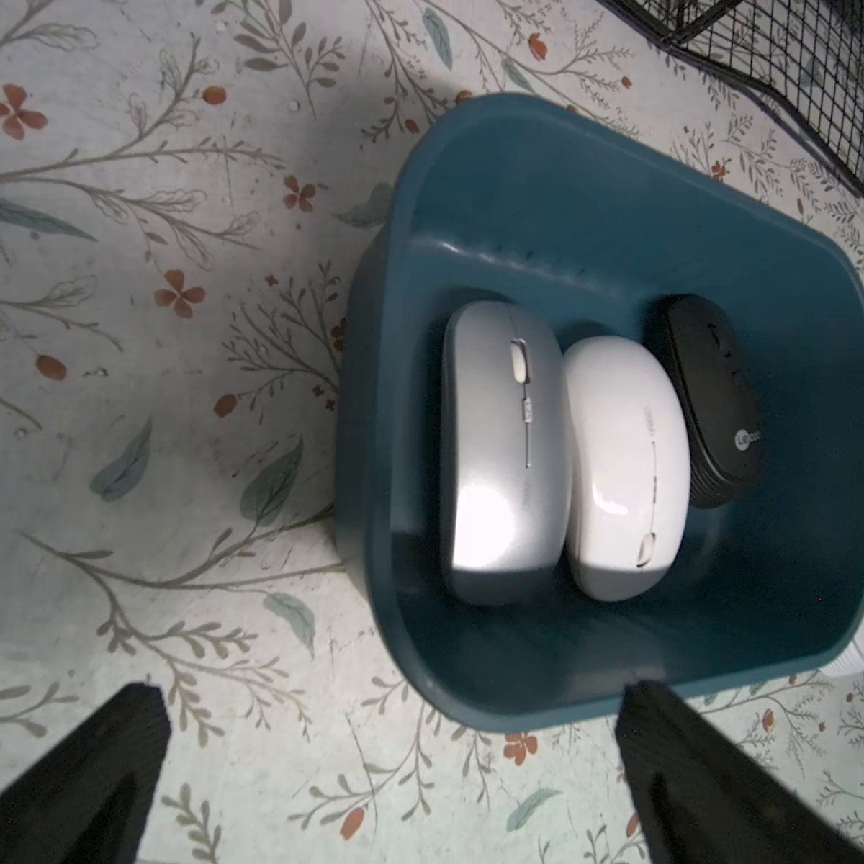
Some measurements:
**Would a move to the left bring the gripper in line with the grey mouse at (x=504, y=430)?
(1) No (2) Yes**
1

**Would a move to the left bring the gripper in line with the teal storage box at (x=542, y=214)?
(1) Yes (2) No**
2

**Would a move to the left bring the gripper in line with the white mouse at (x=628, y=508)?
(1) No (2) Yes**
1

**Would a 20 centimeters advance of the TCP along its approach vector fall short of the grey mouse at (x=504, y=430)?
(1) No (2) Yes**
1

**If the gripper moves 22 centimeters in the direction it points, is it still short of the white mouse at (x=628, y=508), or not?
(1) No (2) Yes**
1

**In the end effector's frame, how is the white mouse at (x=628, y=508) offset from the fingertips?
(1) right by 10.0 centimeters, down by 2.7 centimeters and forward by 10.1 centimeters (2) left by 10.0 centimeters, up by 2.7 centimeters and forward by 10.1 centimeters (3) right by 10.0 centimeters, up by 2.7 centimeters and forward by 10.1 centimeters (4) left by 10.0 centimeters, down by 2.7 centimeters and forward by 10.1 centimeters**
1

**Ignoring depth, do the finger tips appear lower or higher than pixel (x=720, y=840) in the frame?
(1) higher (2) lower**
1

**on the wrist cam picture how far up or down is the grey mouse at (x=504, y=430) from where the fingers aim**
Up by 1.0 centimeters

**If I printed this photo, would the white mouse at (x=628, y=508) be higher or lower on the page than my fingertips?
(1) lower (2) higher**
2

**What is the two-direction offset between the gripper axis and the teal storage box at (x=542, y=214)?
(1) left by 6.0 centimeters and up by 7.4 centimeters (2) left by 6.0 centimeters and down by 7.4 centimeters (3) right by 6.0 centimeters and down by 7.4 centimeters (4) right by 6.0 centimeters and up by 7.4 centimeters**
4

